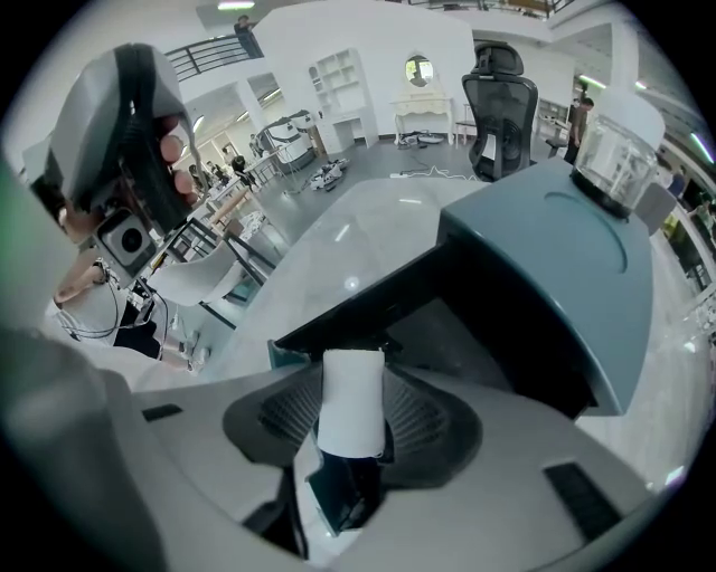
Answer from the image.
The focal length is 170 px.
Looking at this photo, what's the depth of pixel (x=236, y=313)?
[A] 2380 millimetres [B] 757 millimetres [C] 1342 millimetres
C

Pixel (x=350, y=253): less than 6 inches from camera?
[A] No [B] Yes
A

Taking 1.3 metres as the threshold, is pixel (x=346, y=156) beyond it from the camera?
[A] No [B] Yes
B

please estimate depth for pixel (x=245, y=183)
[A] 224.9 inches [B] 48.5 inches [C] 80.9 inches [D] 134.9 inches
D

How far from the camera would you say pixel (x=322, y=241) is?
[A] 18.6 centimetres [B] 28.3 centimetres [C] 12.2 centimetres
B

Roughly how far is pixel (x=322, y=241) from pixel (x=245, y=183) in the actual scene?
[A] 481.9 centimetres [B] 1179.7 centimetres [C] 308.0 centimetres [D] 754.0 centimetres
A

